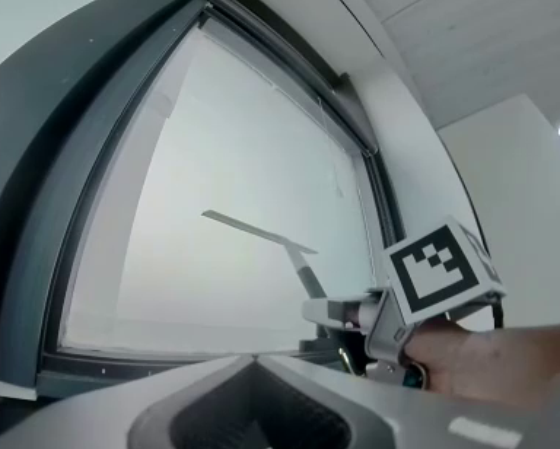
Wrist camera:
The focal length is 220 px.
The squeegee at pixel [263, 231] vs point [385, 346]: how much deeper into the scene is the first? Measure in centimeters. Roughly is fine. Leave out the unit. 24
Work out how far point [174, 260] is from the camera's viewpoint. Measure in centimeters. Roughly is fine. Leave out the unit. 25
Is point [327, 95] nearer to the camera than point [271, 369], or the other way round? point [271, 369]
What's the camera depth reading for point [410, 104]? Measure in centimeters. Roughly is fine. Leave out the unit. 91
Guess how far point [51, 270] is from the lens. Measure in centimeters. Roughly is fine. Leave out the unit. 10
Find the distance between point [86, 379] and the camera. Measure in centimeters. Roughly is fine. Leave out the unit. 10
